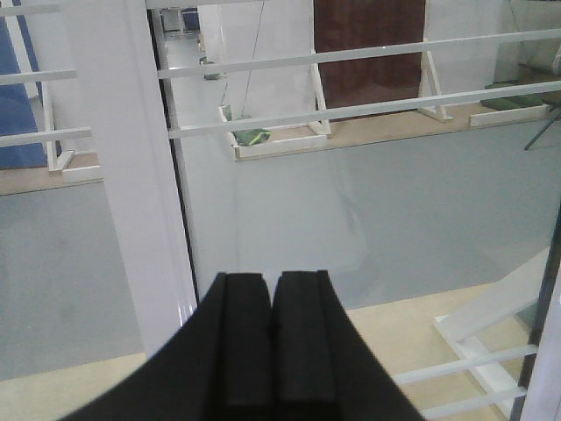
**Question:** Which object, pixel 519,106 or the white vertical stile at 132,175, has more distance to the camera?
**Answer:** Pixel 519,106.

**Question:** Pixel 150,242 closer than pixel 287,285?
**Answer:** Nope.

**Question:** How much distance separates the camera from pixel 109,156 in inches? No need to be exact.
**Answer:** 18 in.

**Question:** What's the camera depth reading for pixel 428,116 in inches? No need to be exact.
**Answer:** 21 in.

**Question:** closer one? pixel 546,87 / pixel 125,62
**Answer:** Pixel 125,62.

